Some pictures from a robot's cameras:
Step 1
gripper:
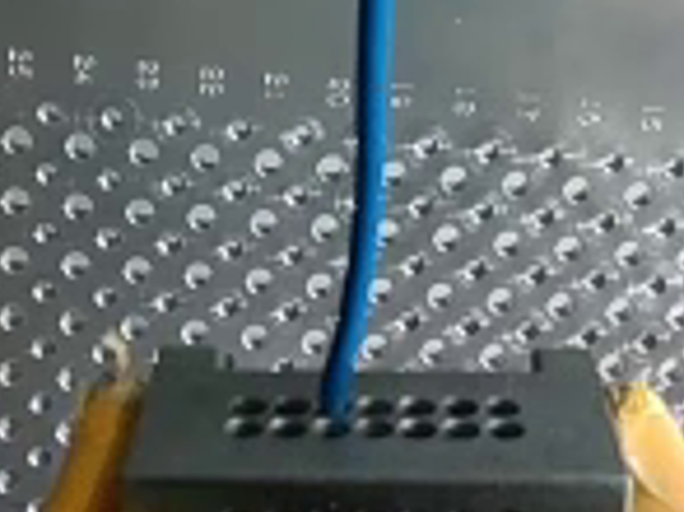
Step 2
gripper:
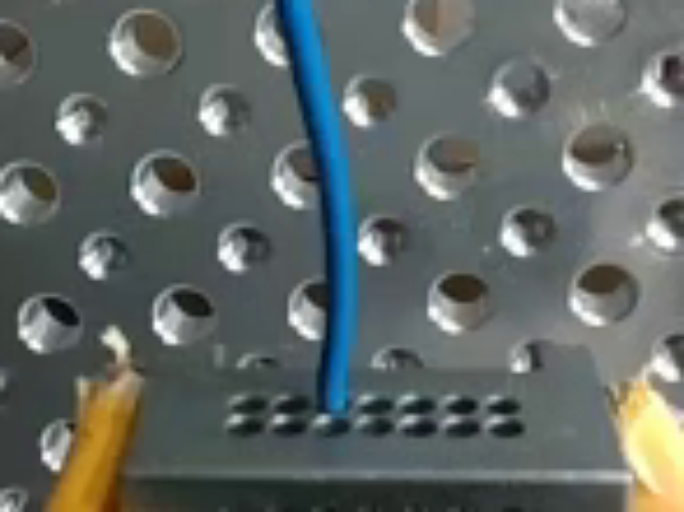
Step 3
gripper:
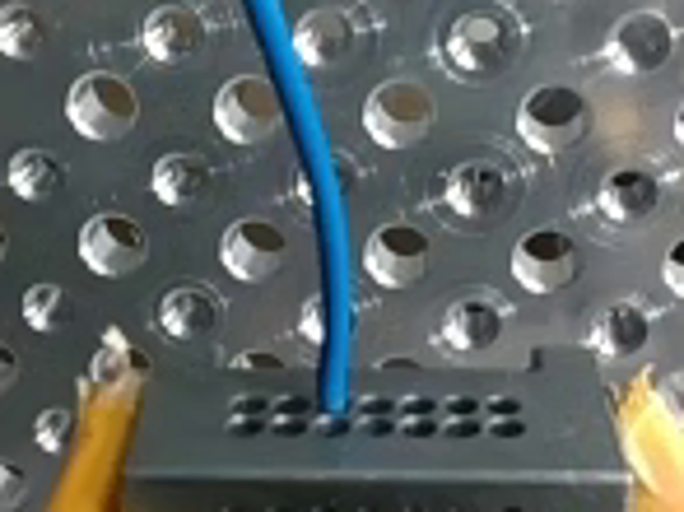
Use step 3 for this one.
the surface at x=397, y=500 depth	11.5 centimetres.
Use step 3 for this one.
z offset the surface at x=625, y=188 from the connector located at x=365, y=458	6.9 centimetres.
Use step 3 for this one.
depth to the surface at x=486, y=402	12.4 centimetres.
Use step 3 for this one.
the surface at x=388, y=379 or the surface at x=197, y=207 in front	The surface at x=388, y=379.
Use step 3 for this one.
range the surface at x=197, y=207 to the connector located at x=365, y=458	8.1 centimetres.
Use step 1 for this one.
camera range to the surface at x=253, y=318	46.3 centimetres.
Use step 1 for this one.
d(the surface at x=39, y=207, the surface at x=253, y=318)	7.8 centimetres.
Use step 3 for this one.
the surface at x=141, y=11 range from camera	18.2 centimetres.
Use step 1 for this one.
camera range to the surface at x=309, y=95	44.0 centimetres.
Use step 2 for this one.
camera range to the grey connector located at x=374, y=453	11.5 centimetres.
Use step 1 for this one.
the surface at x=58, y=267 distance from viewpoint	45.7 centimetres.
